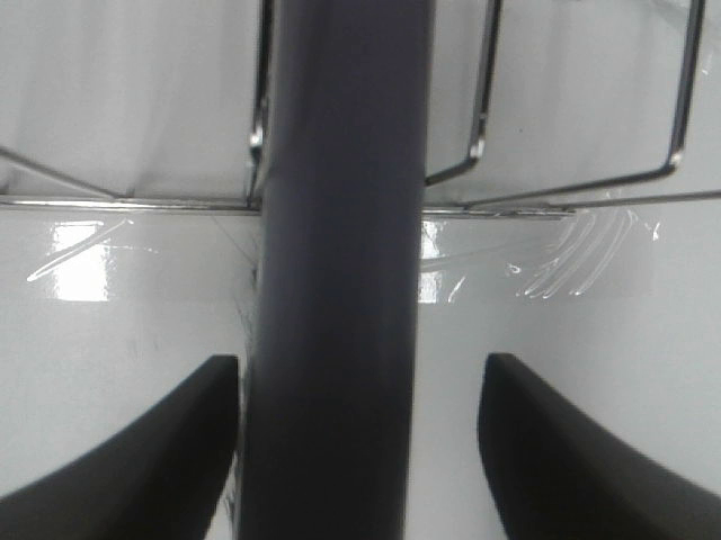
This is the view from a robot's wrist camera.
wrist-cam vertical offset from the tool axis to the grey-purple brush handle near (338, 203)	Up by 1.8 inches
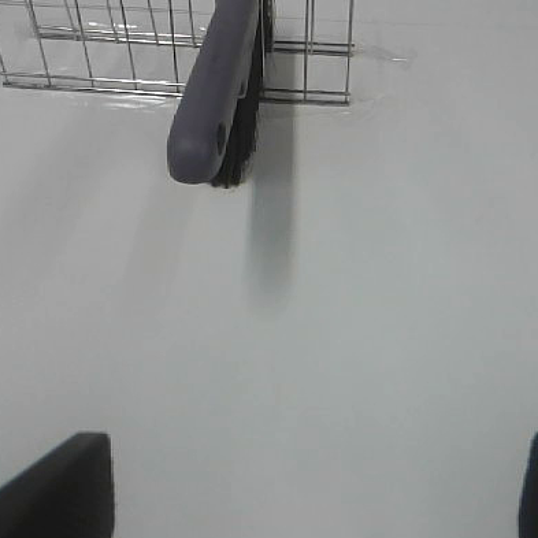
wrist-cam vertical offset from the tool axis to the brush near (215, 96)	Up by 1.8 inches
